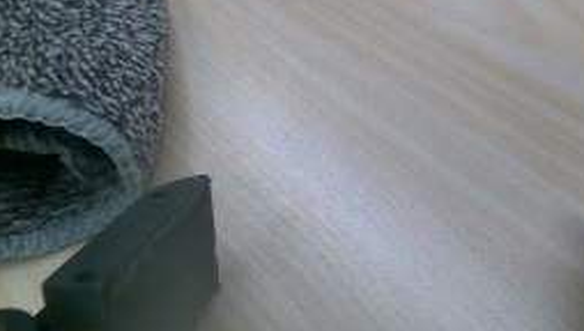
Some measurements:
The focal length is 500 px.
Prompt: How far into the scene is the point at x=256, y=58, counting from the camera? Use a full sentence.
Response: The depth of the point at x=256, y=58 is 13.4 cm.

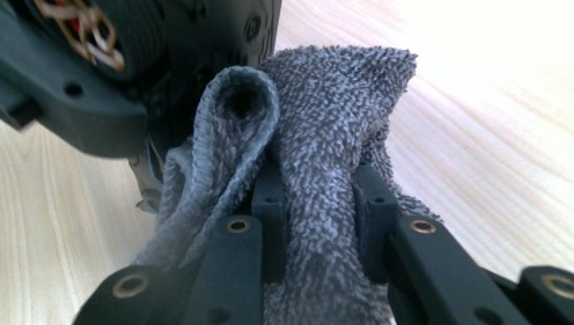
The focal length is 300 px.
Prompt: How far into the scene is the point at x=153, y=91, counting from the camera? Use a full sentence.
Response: The depth of the point at x=153, y=91 is 7.7 cm.

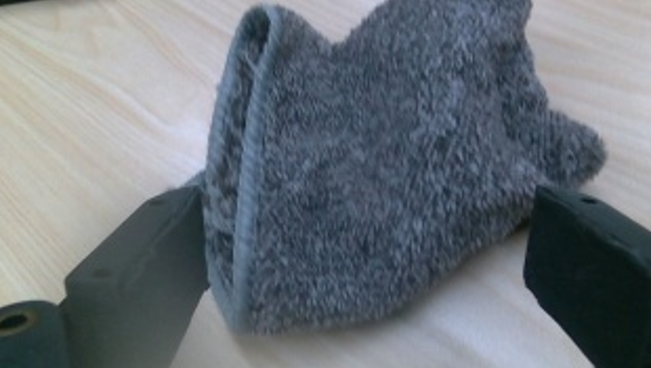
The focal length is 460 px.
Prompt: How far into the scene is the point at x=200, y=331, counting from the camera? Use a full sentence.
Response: The depth of the point at x=200, y=331 is 16.1 cm.

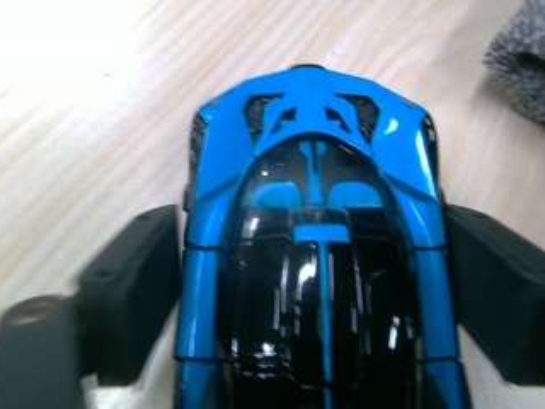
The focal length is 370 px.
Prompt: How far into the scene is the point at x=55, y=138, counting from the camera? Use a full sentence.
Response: The depth of the point at x=55, y=138 is 12.9 cm.

